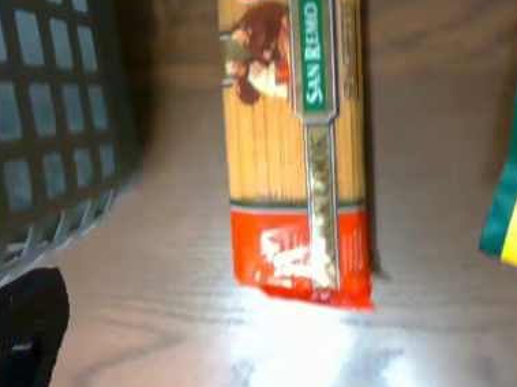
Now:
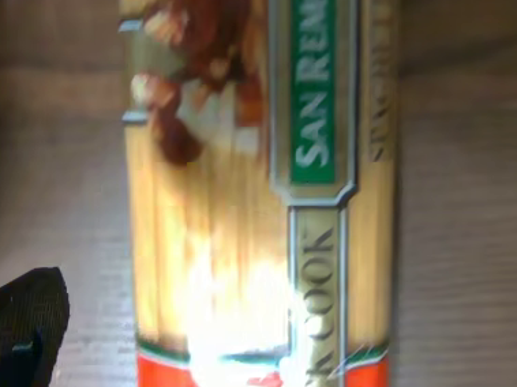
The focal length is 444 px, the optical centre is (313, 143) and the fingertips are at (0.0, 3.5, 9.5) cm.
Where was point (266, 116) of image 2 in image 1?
[290, 77]
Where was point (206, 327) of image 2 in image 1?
[264, 190]
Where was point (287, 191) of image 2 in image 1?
[302, 116]
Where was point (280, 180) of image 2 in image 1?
[298, 111]
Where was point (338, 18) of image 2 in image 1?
[324, 26]
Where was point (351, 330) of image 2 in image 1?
[339, 190]
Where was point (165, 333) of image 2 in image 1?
[244, 195]
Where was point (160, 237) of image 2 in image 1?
[240, 144]
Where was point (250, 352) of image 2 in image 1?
[286, 202]
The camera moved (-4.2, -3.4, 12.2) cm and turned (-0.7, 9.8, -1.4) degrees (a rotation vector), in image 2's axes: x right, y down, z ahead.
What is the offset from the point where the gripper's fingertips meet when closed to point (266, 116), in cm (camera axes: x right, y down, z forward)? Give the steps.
Match in image 1: (290, 77)
Lens distortion: small
Corrected for the turn = (290, 77) rotated by (0.7, -9.8, 1.4) degrees = (214, 68)
Parallax in x = 214 - 266 = -52 px
Pixels from centre = 214 - 313 = -99 px
Depth = (focal length * move right - pixels from centre * move ahead) / parallax = (444 * (-4.2) - (-99) * 12.2) / (-52) = (-1864.8 - (-1207.8)) / (-52) = -657 / (-52) = 12.6 cm
Right of the camera = (x - centre x) * depth / focal length = (266 - 313) * 12.6 / 444 = -1.3 cm
Down from the camera = (y - centre y) * depth / focal length = (116 - 143) * 12.6 / 444 = -0.8 cm
Offset = (right, down, depth) - fingertips = (-1.3, -0.8, 12.6) - (0.0, 3.5, 9.5) = (-1.3, -4.3, 3.1) cm
Between the fingers? no
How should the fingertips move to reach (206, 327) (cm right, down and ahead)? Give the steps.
Match in image 1: (264, 190)
Lens distortion: small
Corrected for the turn = (264, 190) rotated by (0.7, -9.8, 1.4) degrees = (184, 184)
Parallax in y = 184 - 327 = -143 px
Pixels from centre = 184 - 143 = 41 px
Depth = (focal length * move down - pixels from centre * move ahead) / parallax = (444 * (-3.4) - 41 * 12.2) / (-143) = (-1509.6 - 500.2) / (-143) = -2009.8 / (-143) = 14.1 cm
Right of the camera = (x - centre x) * depth / focal length = (206 - 313) * 14.1 / 444 = -3.4 cm
Down from the camera = (y - centre y) * depth / focal length = (327 - 143) * 14.1 / 444 = 5.8 cm
Offset = (right, down, depth) - fingertips = (-3.4, 5.8, 14.1) - (0.0, 3.5, 9.5) = (-3.4, 2.3, 4.6) cm
Between the fingers? no
